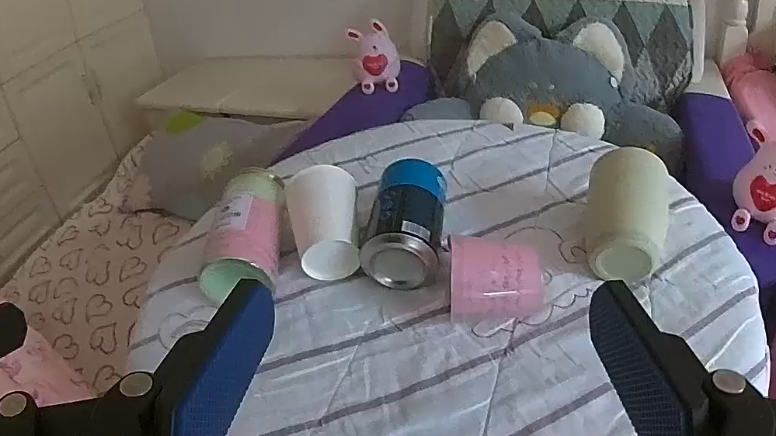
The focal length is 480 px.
If this photo were rotated 180 degrees, which would then sit nearer the top edge, the pink cup at (498, 279) or the white wardrobe at (44, 23)?

the pink cup

If the white wardrobe at (44, 23) and the pink cup at (498, 279) swapped places, would the white wardrobe at (44, 23) look bigger to the camera afterward?

yes

Taking max over x of the image's centre point and the white wardrobe at (44, 23), which would be picked, the object or the centre?

the centre

After rotating the photo 90 degrees clockwise, is the white wardrobe at (44, 23) lower or higher than the pink cup at (498, 279)?

higher

If the camera may only move in a straight line, which of the blue can at (407, 216) or the white wardrobe at (44, 23) is the longer trip to bump?

the white wardrobe

Using the usual image convention with the origin at the top-left corner, which has a smaller row index: the blue can at (407, 216) or the white wardrobe at (44, 23)?

the white wardrobe

